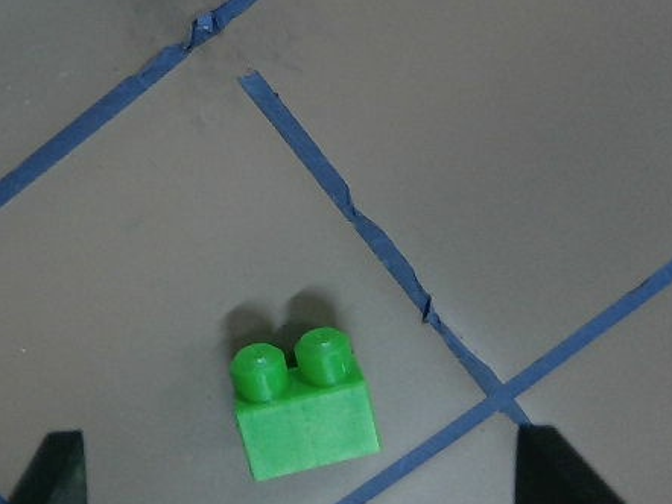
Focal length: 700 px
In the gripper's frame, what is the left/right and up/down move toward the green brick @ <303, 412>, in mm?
14 mm to the right / 58 mm down
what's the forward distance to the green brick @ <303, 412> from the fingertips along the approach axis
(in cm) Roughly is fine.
~16 cm
